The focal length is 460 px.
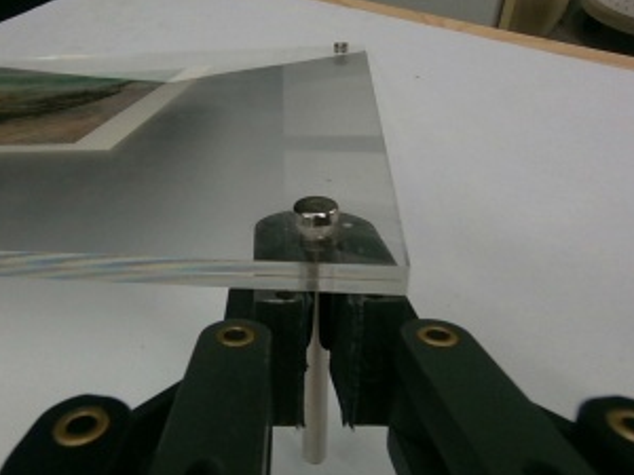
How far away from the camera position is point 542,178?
0.649ft

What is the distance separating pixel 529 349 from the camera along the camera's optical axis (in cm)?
14.6

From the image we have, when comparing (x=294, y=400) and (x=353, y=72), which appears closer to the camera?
(x=294, y=400)

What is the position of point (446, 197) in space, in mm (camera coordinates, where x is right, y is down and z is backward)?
(52, -16, -192)

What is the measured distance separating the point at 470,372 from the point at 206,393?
36mm

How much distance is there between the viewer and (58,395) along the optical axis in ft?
0.447

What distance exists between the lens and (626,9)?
1384 millimetres

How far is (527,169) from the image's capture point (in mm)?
202

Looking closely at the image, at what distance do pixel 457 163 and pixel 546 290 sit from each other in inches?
2.73

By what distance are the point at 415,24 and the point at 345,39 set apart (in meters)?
0.050

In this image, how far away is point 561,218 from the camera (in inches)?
7.17

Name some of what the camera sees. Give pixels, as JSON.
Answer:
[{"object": "leg", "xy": [311, 402]}]

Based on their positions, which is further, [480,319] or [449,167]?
[449,167]

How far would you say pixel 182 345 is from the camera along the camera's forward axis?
0.148 meters

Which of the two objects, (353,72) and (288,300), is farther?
(353,72)

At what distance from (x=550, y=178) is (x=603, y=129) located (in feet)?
0.153

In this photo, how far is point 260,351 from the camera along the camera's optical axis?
0.066 m

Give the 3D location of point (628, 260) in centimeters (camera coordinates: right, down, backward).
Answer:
(10.6, 0.8, -16.8)
